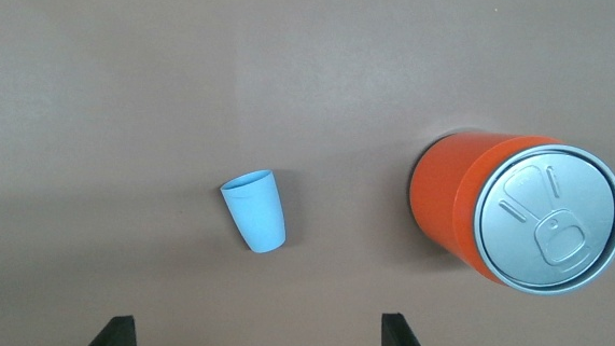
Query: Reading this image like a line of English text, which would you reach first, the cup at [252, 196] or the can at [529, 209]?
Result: the cup
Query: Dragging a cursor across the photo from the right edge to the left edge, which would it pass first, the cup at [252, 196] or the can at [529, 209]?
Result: the can
